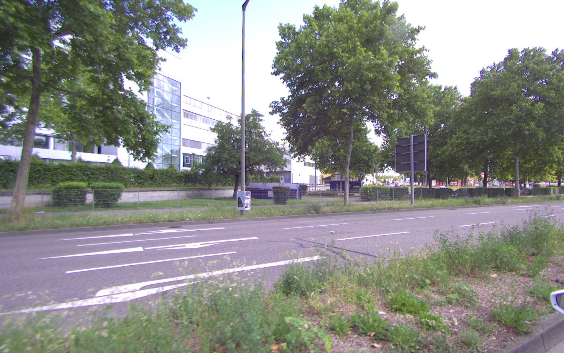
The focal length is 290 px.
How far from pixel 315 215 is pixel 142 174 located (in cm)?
1940

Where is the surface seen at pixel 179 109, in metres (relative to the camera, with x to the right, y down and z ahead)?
(-5.26, -3.34, 14.56)

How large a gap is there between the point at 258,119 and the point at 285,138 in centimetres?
423

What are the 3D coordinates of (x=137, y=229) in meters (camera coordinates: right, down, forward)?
(-4.96, 1.67, 9.81)

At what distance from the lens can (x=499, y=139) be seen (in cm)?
3315

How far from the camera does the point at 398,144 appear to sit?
130 ft

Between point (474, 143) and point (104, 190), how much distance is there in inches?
1378

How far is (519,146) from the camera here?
35.2m

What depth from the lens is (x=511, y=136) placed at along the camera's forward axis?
2840cm

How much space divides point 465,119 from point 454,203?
16543 mm

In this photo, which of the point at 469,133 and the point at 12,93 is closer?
the point at 12,93

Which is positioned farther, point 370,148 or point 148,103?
point 370,148

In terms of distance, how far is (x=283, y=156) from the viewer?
97.7ft

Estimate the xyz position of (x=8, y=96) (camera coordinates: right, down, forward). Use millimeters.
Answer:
(-11549, -3297, 12094)

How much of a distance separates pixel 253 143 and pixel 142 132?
688 inches

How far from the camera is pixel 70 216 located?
1129 cm

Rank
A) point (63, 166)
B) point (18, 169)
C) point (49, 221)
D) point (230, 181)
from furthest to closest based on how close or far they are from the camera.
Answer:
point (230, 181), point (63, 166), point (18, 169), point (49, 221)

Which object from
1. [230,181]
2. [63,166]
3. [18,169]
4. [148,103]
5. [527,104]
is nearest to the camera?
[148,103]

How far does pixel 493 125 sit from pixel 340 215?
2841cm

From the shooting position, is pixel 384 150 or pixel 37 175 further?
pixel 384 150

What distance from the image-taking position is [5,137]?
42490mm

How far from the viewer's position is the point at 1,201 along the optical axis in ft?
55.2

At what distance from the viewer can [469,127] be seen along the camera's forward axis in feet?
105
